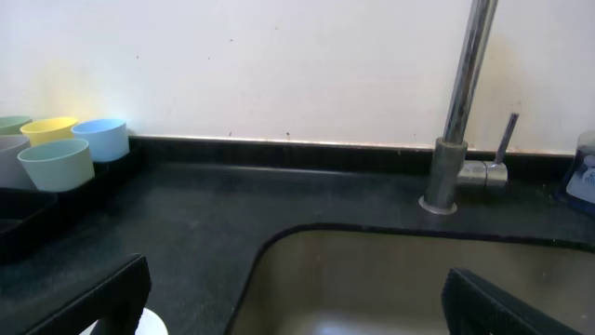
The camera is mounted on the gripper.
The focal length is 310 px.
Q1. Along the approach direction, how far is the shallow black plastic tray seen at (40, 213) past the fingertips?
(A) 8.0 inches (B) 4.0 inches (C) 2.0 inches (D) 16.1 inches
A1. A

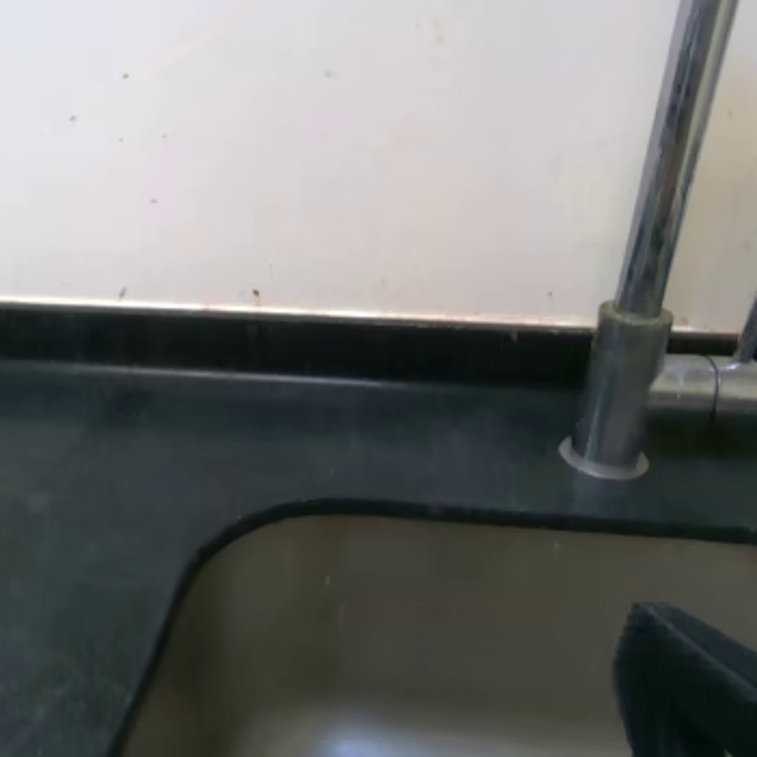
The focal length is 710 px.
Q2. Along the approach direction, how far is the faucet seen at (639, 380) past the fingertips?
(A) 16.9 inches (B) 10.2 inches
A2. B

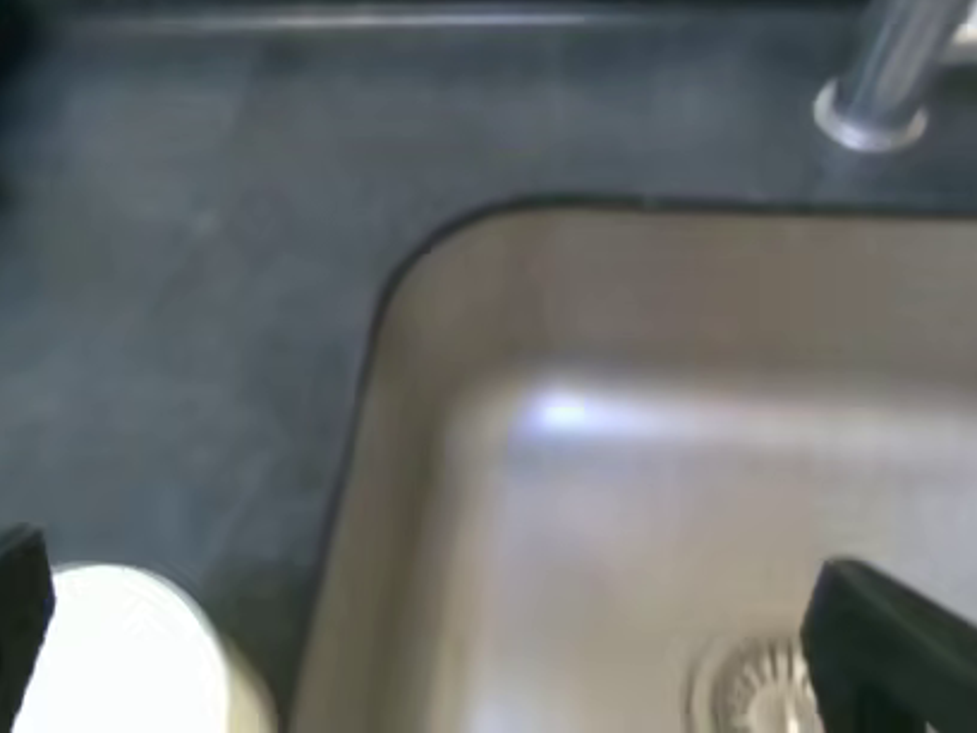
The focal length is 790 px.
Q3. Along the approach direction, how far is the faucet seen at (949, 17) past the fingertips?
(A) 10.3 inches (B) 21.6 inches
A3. A

